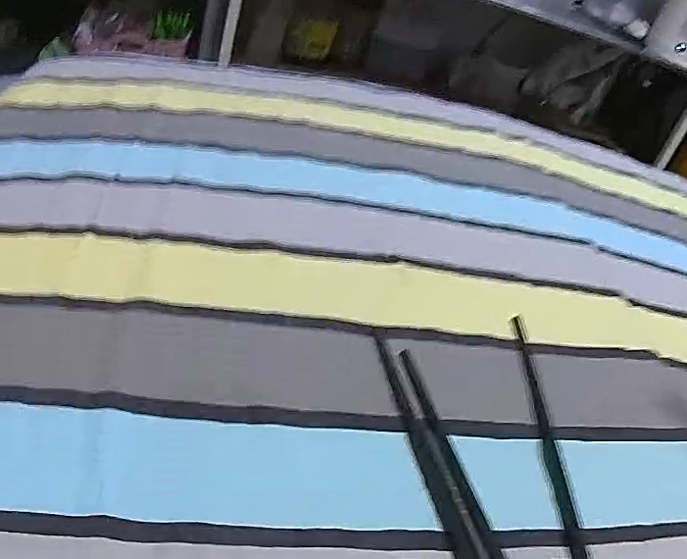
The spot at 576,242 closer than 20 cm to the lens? no
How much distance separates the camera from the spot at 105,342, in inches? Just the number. 9.3
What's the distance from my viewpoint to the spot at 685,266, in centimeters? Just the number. 39.5
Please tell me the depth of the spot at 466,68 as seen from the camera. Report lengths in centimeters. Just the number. 145.7
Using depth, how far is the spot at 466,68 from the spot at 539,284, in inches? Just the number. 50.0
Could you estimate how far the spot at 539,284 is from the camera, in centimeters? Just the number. 32.4
